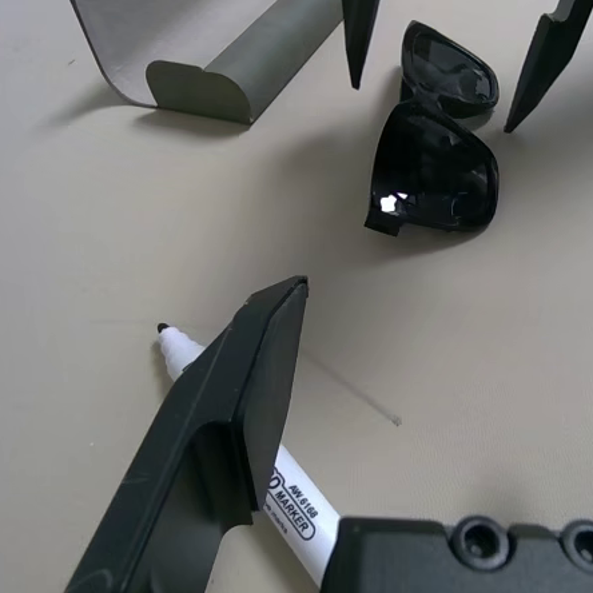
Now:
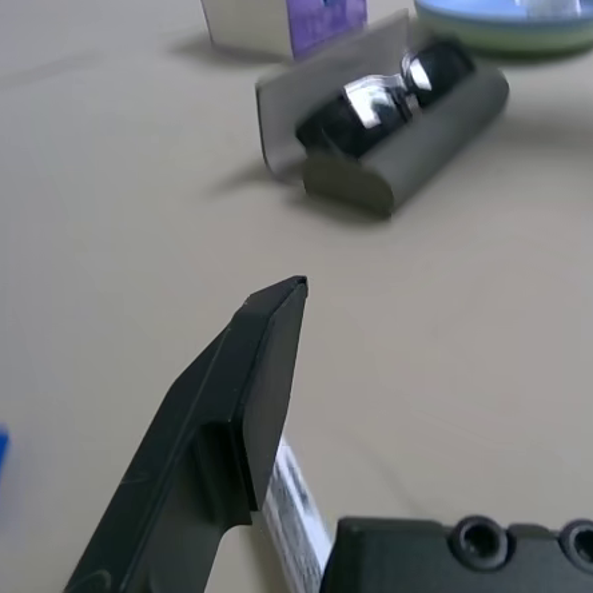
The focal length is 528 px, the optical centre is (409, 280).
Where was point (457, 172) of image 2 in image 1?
[316, 68]
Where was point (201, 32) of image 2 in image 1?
out of view
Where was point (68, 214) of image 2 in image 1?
out of view
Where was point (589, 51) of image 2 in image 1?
out of view
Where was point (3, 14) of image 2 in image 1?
out of view
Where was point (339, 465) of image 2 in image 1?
hidden
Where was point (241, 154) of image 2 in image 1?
[77, 78]
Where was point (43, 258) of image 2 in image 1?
out of view
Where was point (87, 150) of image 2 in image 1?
out of view
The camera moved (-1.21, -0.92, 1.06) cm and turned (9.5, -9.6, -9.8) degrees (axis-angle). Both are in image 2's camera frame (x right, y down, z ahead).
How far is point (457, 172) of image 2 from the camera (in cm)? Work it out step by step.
Same point in image 1: (316, 68)
Lens distortion: small
Corrected for the turn = (316, 68) rotated by (-9.5, 9.6, 9.8) degrees = (435, 161)
Parallax in x = 435 − 457 = -22 px
Pixels from centre = 435 − 409 = 26 px
Depth = (focal length × move right − pixels from centre × move ahead) ÷ parallax = (528 × (-1.21) − 26 × 1.06) ÷ (-22) = (-638.88 − 27.56) ÷ (-22) = -666.44 ÷ (-22) = 30.3 cm
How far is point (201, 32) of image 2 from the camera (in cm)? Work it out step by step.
Same point in image 1: out of view, so can't triangulate
Estimated depth ≈ 50.2 cm
